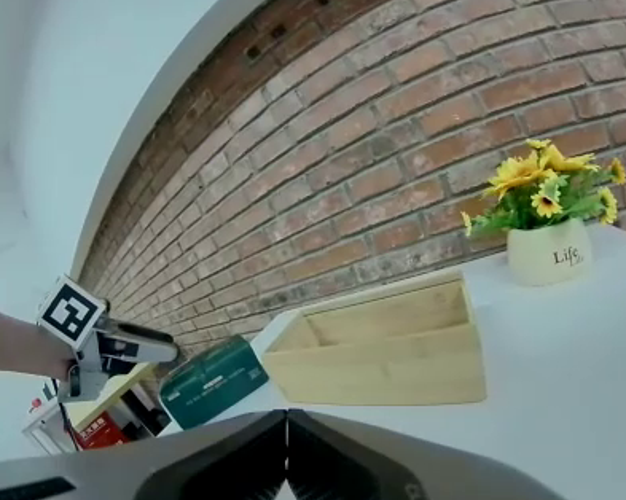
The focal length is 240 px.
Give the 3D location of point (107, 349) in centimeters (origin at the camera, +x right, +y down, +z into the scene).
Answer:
(-26.5, 11.8, 22.8)

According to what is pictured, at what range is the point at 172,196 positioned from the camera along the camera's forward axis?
0.740 meters

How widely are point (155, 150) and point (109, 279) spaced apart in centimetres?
98.9

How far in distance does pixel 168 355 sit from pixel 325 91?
57.0cm

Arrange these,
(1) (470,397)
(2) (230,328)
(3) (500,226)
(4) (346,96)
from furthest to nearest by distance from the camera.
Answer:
(2) (230,328) → (4) (346,96) → (3) (500,226) → (1) (470,397)

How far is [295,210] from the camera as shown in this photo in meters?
0.586

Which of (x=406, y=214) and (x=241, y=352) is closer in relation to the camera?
(x=241, y=352)

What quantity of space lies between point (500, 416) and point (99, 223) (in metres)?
1.466

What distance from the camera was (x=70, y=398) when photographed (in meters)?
0.183

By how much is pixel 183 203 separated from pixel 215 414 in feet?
2.152

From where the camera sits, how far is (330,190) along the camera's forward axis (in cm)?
54.0

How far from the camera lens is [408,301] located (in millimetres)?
283

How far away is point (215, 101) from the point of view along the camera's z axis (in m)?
0.584

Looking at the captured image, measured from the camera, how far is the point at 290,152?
550 millimetres

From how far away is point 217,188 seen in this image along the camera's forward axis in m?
0.659

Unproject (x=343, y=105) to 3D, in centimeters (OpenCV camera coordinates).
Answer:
(6.5, -29.7, 47.9)

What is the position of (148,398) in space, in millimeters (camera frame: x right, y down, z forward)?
(-1503, 1314, 1629)

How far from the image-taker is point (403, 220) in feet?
1.622

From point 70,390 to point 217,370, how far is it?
21.1 centimetres

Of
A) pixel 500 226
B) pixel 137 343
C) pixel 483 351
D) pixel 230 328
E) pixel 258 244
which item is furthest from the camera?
pixel 230 328

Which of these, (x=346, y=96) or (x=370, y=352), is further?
(x=346, y=96)

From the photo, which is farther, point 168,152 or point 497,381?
point 168,152

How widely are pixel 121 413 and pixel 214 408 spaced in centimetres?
226.7
